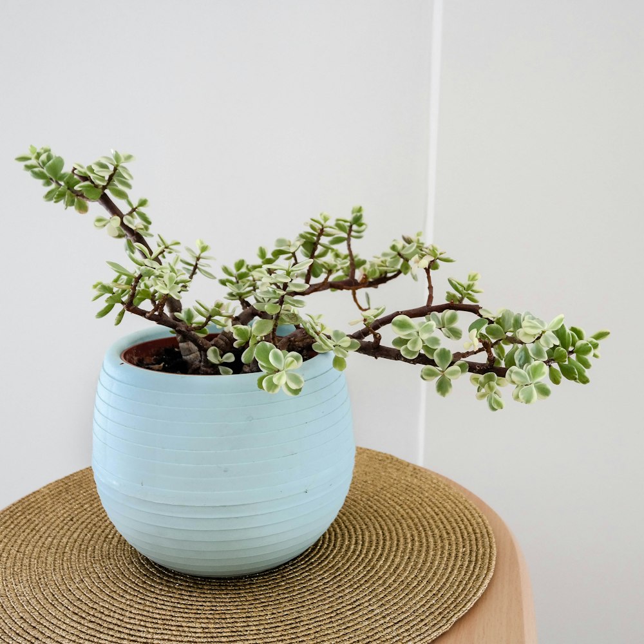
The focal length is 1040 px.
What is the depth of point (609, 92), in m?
0.854
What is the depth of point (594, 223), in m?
0.884
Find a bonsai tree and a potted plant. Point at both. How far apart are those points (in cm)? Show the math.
Bonsai tree: pixel (287, 295), depth ~ 59.3 cm
Potted plant: pixel (269, 376), depth ~ 55.0 cm
Offset across the image ~ 4.5 cm
Depth offset = 59.3 - 55.0 = 4.3 cm
Straight-line distance = sqrt(offset across the image**2 + depth offset**2) = sqrt(4.5**2 + 4.3**2) = 6.2 cm
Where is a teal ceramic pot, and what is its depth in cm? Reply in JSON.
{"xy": [219, 462], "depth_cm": 57.1}
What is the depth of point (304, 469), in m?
0.588
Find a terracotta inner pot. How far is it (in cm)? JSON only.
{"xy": [151, 350], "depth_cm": 66.7}
